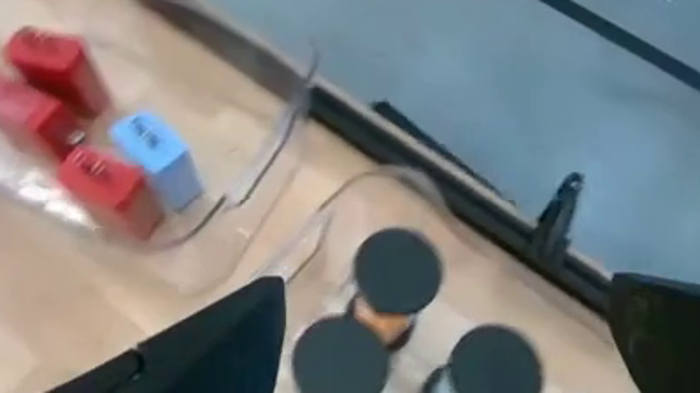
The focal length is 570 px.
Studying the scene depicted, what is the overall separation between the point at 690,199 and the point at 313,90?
4.470ft

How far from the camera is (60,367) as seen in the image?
36.2 cm

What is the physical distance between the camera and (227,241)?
40.5 centimetres

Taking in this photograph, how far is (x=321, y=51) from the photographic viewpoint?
1.558m

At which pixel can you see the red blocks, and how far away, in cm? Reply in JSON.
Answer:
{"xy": [51, 120], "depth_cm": 39.2}

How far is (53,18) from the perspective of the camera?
490 millimetres

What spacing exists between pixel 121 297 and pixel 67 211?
77 millimetres

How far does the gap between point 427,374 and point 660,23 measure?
1.796m

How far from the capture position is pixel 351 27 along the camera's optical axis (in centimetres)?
161.2

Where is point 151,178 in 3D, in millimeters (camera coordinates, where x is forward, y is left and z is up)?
(363, 121, 11)

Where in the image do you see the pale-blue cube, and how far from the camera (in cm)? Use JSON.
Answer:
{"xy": [153, 155], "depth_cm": 36.4}

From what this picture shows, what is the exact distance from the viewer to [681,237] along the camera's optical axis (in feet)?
4.539

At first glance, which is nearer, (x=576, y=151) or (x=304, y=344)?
(x=304, y=344)

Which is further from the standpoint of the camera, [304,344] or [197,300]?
[197,300]

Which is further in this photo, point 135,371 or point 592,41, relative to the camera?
point 592,41

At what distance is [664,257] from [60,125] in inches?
54.21

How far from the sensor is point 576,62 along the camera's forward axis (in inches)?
63.86

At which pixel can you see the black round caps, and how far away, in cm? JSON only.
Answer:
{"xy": [402, 264], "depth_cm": 29.0}

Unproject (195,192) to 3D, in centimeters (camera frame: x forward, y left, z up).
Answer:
(41.1, 10.7, 0.3)

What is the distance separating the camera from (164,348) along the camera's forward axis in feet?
0.253
